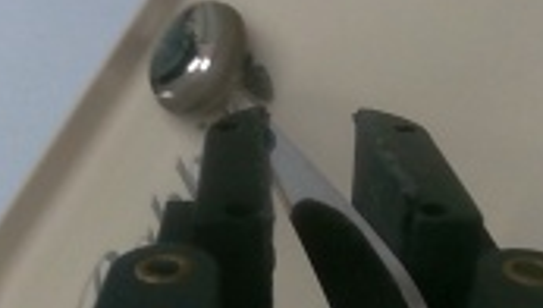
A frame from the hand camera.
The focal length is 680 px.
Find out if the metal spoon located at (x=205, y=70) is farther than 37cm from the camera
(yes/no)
no
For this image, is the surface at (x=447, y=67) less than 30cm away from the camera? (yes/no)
yes
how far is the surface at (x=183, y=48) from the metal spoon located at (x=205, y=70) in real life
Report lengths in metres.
0.010m
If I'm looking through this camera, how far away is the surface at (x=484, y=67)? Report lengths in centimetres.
17.0cm
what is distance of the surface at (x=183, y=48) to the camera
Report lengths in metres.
0.198m
